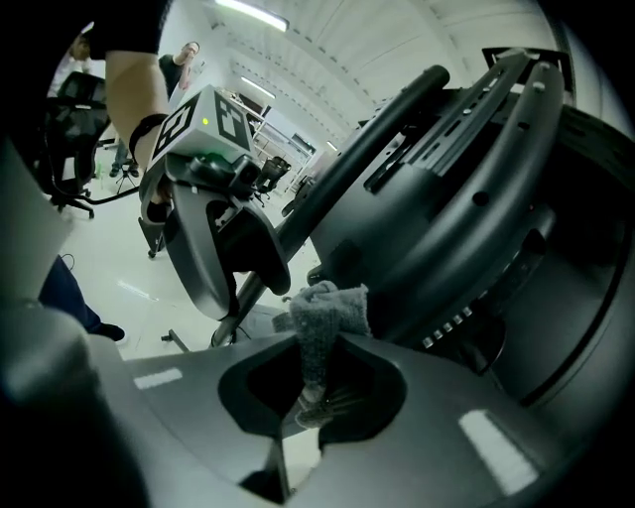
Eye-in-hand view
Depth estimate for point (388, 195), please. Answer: roughly 0.25 metres
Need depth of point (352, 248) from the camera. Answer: roughly 0.27 metres
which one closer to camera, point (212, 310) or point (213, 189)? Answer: point (212, 310)
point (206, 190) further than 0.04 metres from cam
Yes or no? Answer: yes
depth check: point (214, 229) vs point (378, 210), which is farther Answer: point (378, 210)
